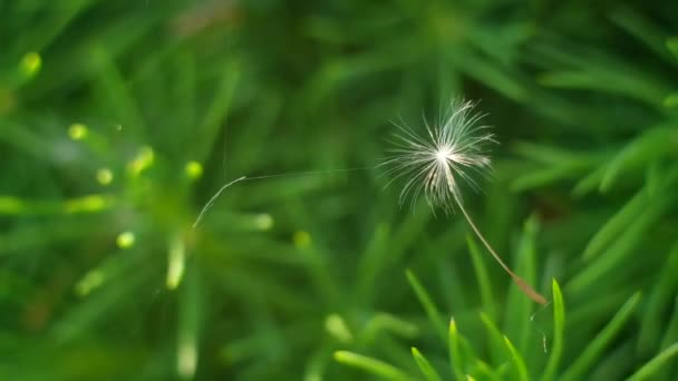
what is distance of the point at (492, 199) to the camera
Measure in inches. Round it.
4 inches.
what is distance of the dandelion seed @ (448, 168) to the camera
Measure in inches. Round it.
3 inches.
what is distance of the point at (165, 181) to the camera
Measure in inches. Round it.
4 inches.
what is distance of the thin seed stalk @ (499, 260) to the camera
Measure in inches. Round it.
3 inches.
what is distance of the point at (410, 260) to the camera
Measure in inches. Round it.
4 inches.
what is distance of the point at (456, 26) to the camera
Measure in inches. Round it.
4 inches.
